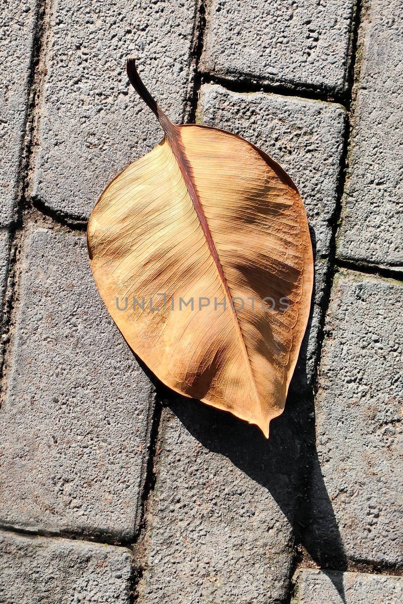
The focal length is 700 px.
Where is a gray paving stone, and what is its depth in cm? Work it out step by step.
Location: (297, 154)
Edge pixels: (265, 94), (311, 377)
Apparent size = √((311 − 265)² + (377 − 94)²) = 287 px
True size ≈ 20.4 cm
Depth = focal length × true size ÷ apparent size = 700 × 20.4 ÷ 287 = 49.8 cm
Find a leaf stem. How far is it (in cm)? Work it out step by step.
Location: (147, 96)
Edge pixels: (126, 62), (171, 134)
Apparent size = √((171 − 126)² + (134 − 62)²) = 85 px
True size ≈ 5.4 cm
Depth = focal length × true size ÷ apparent size = 700 × 5.4 ÷ 85 = 44.5 cm
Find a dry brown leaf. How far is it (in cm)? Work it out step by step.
Location: (205, 258)
Edge pixels: (133, 59), (266, 433)
Apparent size = √((266 − 133)² + (433 − 59)²) = 397 px
True size ≈ 25.1 cm
Depth = focal length × true size ÷ apparent size = 700 × 25.1 ÷ 397 = 44.3 cm
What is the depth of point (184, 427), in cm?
48.7
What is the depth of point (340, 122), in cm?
50.2
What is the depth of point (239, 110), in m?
0.503
